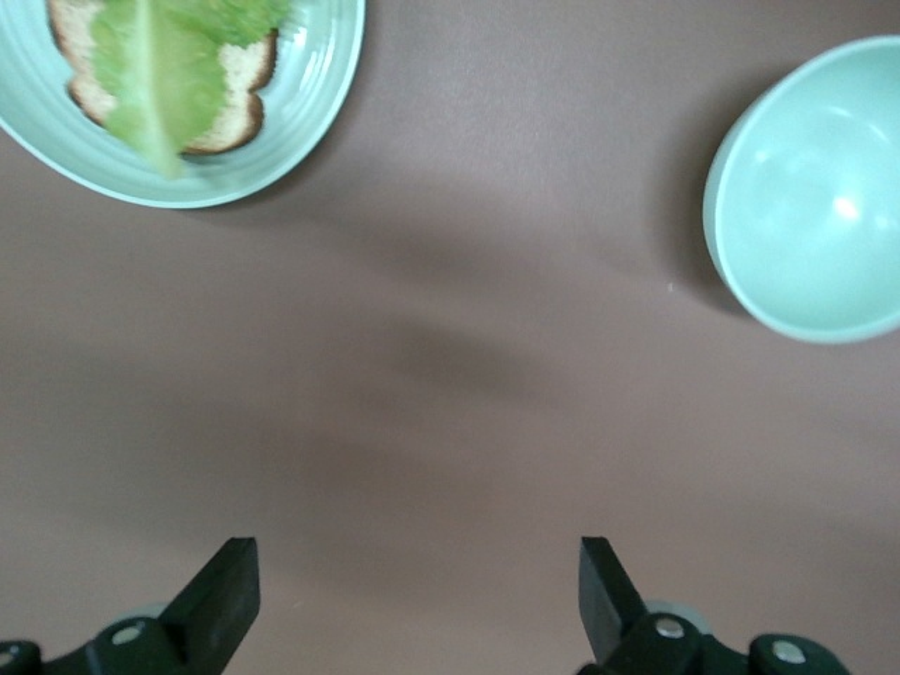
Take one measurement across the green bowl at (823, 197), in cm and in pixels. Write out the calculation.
Real span ≈ 12.6 cm
Opposite edges: (801, 66), (801, 339)
Span in pixels = 339 - 66 = 273 px
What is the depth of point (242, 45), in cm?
25.9
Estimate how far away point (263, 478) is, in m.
0.356
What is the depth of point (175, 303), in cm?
31.8
